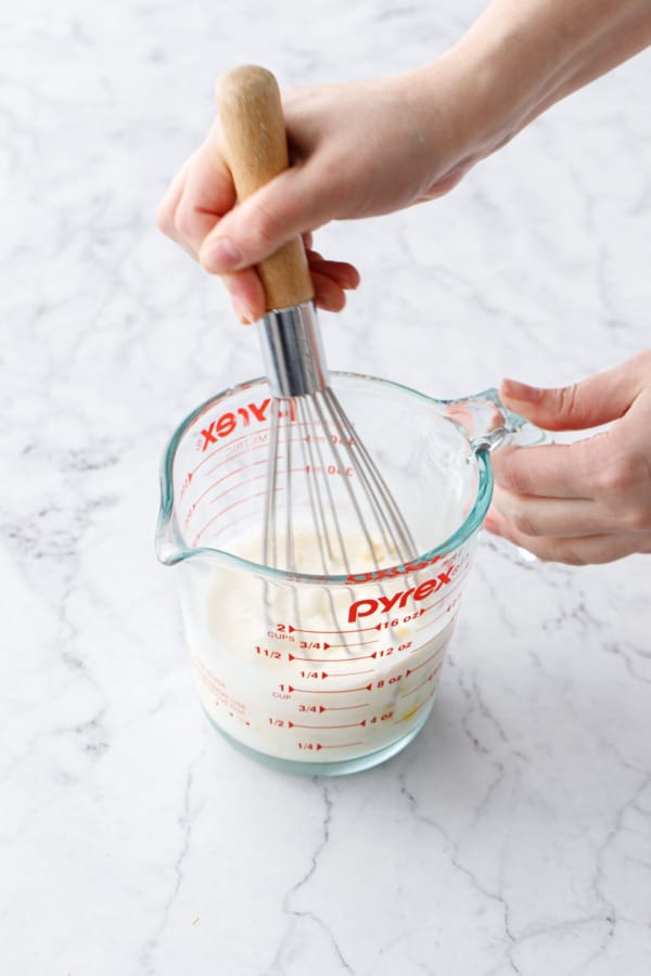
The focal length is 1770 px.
direct distance the glass measuring cup seen at (326, 626)–the wooden whisk handle seen at (259, 169) (inches):
7
the milk and egg mixture seen at (322, 651) depth (from camera) (inches):
26
depth reading for the glass measuring cup seen at (326, 626) (inches):
26
est. distance the whisk seen at (304, 377) to the milk and egg mixture seen at (322, 651) (inches):
4
d_depth(the spot at pixel (220, 439), the wooden whisk handle seen at (259, 169)) (inches):
4
sensor-to-spot at pixel (329, 278) distance (inches):
27
depth of the whisk seen at (304, 377) (inches):
24
